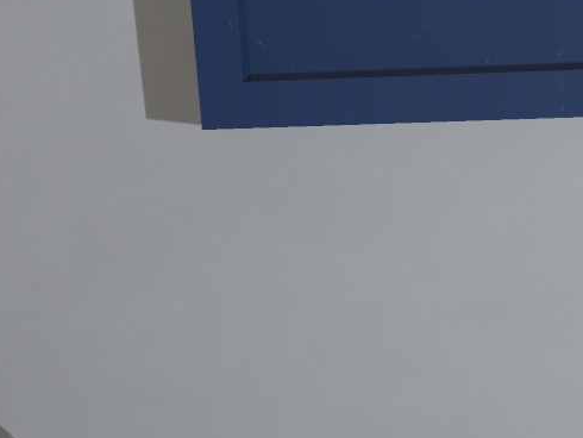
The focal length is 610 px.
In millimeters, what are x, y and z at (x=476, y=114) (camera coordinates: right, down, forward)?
(30, -17, 99)

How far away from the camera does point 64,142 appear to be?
4.66 inches

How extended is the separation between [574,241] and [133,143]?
8.4cm

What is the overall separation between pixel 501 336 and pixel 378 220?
0.110 feet

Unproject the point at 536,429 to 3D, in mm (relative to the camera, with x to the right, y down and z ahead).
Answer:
(50, 43, 119)

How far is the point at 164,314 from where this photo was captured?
123 mm

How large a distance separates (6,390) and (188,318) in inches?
1.66

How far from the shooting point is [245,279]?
0.393ft

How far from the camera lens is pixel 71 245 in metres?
0.122

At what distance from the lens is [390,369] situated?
0.120 metres

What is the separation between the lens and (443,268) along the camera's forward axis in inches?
4.52

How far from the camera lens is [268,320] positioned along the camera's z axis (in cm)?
12.1

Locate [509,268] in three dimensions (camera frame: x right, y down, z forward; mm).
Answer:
(41, 9, 113)

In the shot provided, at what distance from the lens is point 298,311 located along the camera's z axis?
0.393ft

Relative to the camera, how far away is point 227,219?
0.386 feet
